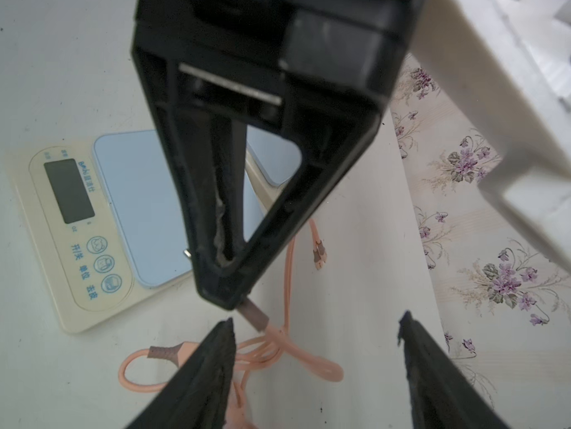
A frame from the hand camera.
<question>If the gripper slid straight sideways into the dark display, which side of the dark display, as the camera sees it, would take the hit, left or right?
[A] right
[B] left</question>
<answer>A</answer>
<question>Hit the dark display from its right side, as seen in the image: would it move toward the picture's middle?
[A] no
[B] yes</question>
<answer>A</answer>
